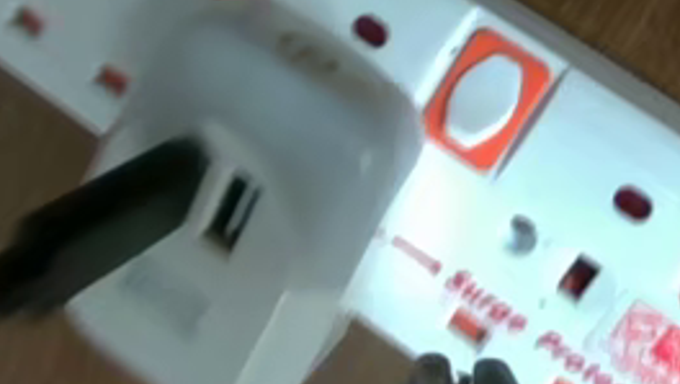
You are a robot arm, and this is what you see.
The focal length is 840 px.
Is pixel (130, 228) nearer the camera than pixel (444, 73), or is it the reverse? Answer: pixel (130, 228)
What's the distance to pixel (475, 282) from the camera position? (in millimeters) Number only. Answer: 159
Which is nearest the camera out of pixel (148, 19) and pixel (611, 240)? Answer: pixel (611, 240)
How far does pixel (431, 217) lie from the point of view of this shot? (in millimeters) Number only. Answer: 156
